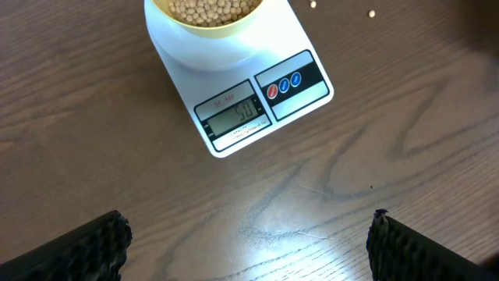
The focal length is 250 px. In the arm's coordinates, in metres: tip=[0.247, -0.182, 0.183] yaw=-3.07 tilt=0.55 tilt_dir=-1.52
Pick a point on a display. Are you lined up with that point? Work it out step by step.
Display: at (242, 112)
Where the gripper would land: (247, 187)
Offset right in the picture ≈ -0.007 m
Offset up in the picture ≈ 0.081 m
Picture right, in the arm's axes = (cos(yaw), sin(yaw)) = (cos(-3.07), sin(-3.07)) = (-0.997, -0.072)
Picture up, in the arm's axes = (-sin(yaw), cos(yaw)) = (0.072, -0.997)
Move = offset right · picture right + offset up · picture up = -0.007 · (-0.997, -0.072) + 0.081 · (0.072, -0.997) = (0.013, -0.080) m
Goal = tip + move = (0.247, -0.182) + (0.013, -0.080) = (0.260, -0.262) m
Length of the move = √(0.013² + (-0.080)²) = 0.081 m
Lined up (within 0.02 m)? 0.081 ≥ 0.02, so no
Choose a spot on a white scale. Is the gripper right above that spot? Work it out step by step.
White scale: at (267, 86)
Where the gripper would land: (247, 187)
Offset right in the picture ≈ 0.020 m
Offset up in the picture ≈ 0.109 m
Picture right, in the arm's axes = (cos(yaw), sin(yaw)) = (cos(-3.07), sin(-3.07)) = (-0.997, -0.072)
Picture up, in the arm's axes = (-sin(yaw), cos(yaw)) = (0.072, -0.997)
Move = offset right · picture right + offset up · picture up = 0.020 · (-0.997, -0.072) + 0.109 · (0.072, -0.997) = (-0.012, -0.110) m
Goal = tip + move = (0.247, -0.182) + (-0.012, -0.110) = (0.235, -0.292) m
Length of the move = √((-0.012)² + (-0.110)²) = 0.111 m
Lined up (within 0.02 m)? 0.111 ≥ 0.02, so no
